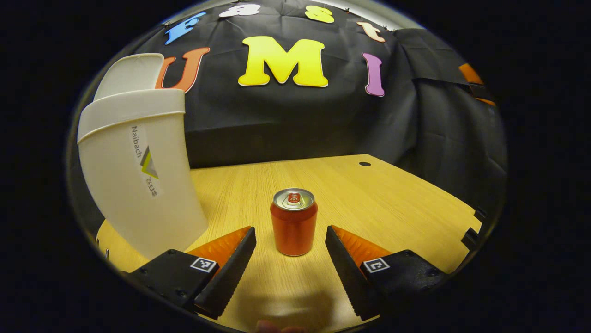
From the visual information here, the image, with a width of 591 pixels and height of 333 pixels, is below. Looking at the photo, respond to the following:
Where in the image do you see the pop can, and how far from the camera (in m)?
[293, 222], 0.160 m

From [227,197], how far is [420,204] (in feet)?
1.71

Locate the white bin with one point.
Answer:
(138,185)

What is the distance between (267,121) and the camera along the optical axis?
1.637 feet

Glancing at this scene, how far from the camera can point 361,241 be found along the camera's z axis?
104 mm

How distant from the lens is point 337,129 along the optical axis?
0.58 m

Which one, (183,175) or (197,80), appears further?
(197,80)

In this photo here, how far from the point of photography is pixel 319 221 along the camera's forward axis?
27.3 centimetres

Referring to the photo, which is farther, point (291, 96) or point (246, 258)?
point (291, 96)

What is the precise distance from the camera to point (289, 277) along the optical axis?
0.15 meters

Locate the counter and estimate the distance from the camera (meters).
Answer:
[383,194], 0.351 meters

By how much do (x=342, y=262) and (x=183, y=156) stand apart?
0.812 ft

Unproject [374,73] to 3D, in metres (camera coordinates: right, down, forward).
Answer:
(0.382, -0.532, 0.492)

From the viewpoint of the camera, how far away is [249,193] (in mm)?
378

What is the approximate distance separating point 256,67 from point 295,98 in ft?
0.66

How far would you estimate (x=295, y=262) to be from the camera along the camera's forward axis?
7.11 inches

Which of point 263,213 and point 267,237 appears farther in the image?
point 263,213

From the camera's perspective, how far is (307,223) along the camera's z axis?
166 mm

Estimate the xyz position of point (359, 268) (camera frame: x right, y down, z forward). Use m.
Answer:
(0.041, 0.071, 0.067)

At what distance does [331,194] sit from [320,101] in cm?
39.8
